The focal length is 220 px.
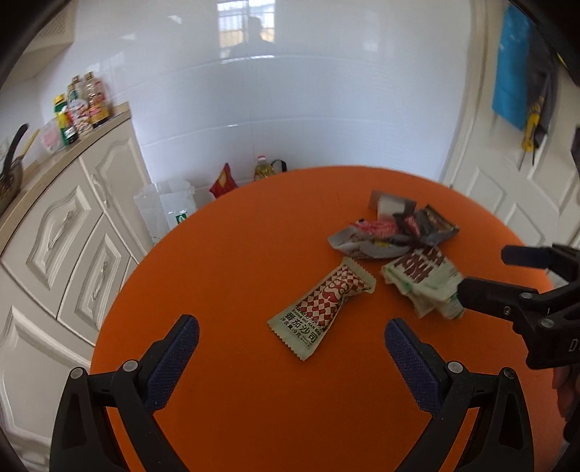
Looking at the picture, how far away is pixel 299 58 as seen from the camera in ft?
2.131

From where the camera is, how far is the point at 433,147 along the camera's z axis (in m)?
0.850

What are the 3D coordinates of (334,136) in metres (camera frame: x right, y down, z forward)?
(0.201, -0.472, 0.902)

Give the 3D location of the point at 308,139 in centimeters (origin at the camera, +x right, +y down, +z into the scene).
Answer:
(9.0, -46.2, 92.8)

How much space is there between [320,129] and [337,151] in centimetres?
13.4

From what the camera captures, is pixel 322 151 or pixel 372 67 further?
pixel 322 151

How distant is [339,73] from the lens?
680mm

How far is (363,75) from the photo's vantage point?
672 mm

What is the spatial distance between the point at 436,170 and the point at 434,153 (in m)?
0.103

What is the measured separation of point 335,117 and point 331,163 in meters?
0.231

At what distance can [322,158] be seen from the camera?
99.0 cm

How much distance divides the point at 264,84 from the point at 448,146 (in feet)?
2.970

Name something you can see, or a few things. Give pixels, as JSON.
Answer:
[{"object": "red bag", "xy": [223, 182]}, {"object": "oil bottle", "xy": [263, 168]}, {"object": "red-and-white checked sachet", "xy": [323, 309]}, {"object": "round orange table", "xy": [236, 254]}, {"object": "clear plastic bag", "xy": [165, 205]}]

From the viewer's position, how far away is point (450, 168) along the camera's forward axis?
91.5 cm

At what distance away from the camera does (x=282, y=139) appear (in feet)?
3.062

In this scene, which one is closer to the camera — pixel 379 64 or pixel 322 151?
pixel 379 64

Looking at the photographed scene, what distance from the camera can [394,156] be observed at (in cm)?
93.1
